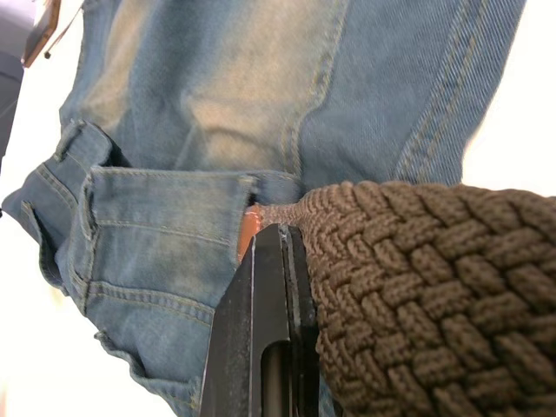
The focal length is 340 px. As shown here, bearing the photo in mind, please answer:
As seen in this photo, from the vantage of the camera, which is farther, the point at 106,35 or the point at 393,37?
the point at 106,35

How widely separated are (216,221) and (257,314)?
13.2 centimetres

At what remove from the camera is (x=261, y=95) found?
218 mm

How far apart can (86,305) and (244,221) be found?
0.183 metres

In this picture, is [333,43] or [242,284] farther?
[333,43]

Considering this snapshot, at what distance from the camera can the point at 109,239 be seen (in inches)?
10.49

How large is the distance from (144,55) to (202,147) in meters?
0.115

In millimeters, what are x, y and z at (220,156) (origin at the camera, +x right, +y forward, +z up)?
(-37, 232, 33)

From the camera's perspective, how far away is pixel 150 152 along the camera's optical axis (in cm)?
28.1

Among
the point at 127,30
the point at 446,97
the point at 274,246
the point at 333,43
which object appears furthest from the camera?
the point at 127,30

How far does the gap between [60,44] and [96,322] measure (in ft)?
1.905

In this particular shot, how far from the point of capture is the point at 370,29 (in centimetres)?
17.9

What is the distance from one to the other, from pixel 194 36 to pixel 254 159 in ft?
0.462

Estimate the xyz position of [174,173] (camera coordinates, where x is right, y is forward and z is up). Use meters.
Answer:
(-0.066, 0.226, 0.022)

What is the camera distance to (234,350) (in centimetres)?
6.2

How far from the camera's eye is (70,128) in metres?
0.390

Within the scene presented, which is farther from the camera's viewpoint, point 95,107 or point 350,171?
point 95,107

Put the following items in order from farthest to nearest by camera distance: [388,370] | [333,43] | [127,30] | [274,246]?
1. [127,30]
2. [333,43]
3. [274,246]
4. [388,370]

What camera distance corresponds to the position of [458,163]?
13.6cm

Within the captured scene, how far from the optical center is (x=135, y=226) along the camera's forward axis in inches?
9.84

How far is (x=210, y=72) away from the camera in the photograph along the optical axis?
0.260m

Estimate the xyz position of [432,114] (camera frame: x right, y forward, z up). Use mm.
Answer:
(68, 144, 39)
